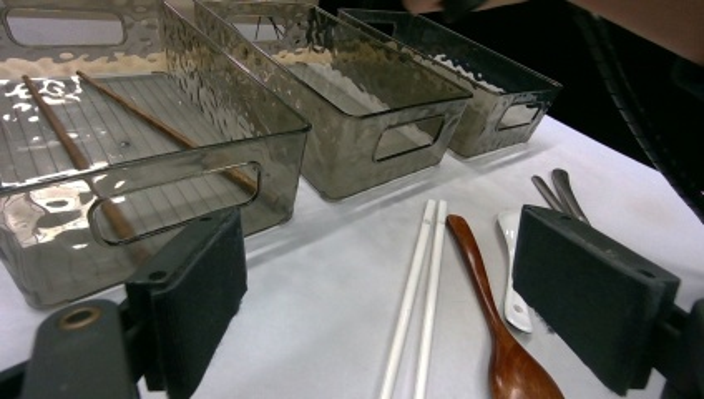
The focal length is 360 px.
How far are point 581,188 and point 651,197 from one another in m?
0.102

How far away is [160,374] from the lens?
66mm

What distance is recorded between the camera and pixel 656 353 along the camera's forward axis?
0.212 feet

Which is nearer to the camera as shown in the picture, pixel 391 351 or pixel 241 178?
pixel 391 351

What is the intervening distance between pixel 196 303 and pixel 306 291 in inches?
5.84

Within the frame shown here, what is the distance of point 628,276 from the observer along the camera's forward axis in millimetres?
66

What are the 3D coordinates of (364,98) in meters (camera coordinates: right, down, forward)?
(0.017, -0.122, 0.440)

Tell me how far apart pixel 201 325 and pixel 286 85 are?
0.233 metres

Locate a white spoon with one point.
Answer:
[510,275]

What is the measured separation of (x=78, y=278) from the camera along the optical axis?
0.172 meters

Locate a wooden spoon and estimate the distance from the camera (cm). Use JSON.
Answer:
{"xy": [488, 306], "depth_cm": 22.9}

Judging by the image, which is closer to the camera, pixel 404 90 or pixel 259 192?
pixel 259 192

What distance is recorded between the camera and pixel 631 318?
0.214 ft

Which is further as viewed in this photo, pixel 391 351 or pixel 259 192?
pixel 259 192

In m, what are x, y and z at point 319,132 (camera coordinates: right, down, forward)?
(-0.022, -0.049, 0.262)

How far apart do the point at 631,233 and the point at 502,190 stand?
0.133m

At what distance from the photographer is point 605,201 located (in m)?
0.387

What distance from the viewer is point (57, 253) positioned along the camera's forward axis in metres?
0.157

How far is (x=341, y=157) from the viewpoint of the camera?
25.7cm
